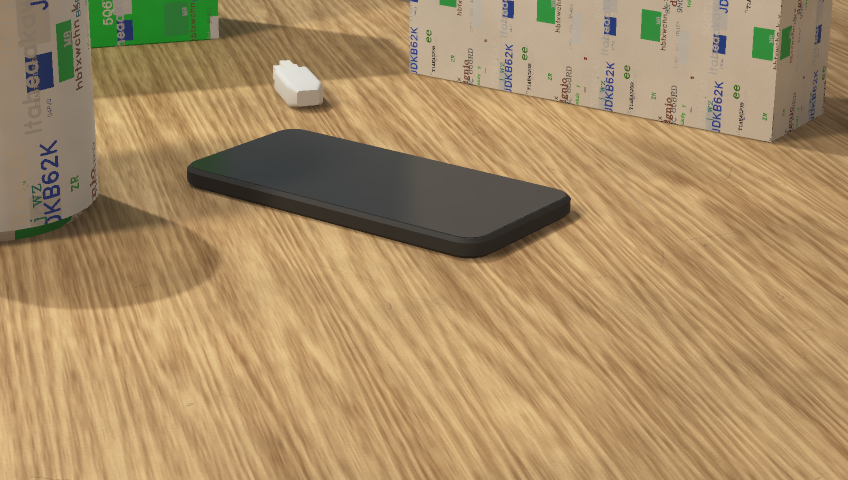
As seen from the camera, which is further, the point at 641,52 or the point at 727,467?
the point at 641,52

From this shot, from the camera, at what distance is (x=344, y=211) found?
737mm

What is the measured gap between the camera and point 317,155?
799mm

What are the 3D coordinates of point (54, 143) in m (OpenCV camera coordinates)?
(-0.139, -0.036, 0.718)

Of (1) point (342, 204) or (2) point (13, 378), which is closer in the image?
(2) point (13, 378)

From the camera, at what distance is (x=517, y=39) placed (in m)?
0.91

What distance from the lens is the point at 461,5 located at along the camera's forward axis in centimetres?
92.2

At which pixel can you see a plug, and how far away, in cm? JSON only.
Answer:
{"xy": [297, 85], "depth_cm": 88.9}

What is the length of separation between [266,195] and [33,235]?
9.3cm

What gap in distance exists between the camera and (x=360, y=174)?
0.78 m

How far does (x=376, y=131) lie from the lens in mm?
860

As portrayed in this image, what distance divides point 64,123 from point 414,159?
0.15 meters

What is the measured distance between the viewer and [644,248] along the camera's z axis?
2.366 ft

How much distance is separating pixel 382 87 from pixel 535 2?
88 mm

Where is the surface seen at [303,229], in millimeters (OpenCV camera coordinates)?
(-47, -4, 738)

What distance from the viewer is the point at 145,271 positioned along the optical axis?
695 mm

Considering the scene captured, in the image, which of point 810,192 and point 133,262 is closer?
point 133,262

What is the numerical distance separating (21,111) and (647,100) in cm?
30.6
